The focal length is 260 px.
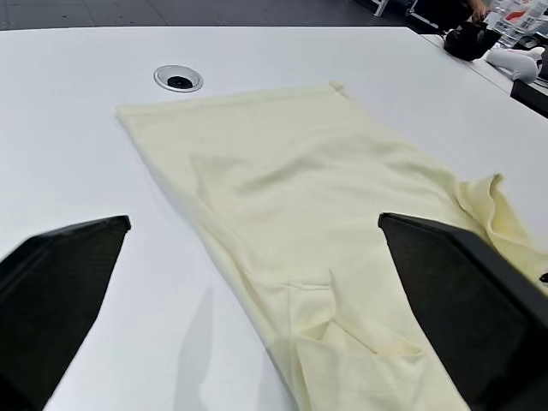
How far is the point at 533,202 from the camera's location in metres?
0.36

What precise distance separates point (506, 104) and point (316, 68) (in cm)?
48.0

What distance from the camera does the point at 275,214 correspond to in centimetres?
24.8

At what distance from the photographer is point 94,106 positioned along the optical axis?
0.28 metres

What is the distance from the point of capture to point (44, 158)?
22.9cm

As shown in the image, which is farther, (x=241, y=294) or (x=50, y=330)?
(x=241, y=294)

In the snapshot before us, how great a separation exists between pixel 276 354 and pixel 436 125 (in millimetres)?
454

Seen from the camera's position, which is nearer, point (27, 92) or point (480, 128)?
point (27, 92)

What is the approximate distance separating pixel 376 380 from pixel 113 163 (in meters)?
0.28

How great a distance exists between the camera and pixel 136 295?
0.18 meters

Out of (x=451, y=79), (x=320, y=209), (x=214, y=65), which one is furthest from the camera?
(x=451, y=79)

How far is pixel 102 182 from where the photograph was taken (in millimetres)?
228

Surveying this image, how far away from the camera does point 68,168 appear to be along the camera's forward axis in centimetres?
22.9

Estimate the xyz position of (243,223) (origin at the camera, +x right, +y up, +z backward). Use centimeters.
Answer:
(-2.8, -0.5, -23.4)

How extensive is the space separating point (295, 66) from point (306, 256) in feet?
1.24

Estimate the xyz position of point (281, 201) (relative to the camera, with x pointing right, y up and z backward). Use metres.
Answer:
(0.006, 0.016, -0.260)

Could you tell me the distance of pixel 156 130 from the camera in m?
0.28

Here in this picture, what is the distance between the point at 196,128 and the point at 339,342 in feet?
0.86

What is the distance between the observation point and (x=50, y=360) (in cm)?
6.3

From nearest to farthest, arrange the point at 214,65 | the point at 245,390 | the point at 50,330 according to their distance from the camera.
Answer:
the point at 50,330 → the point at 245,390 → the point at 214,65

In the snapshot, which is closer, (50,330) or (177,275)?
(50,330)

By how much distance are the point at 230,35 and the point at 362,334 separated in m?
0.52

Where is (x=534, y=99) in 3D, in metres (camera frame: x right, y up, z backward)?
(0.668, 0.303, -0.654)
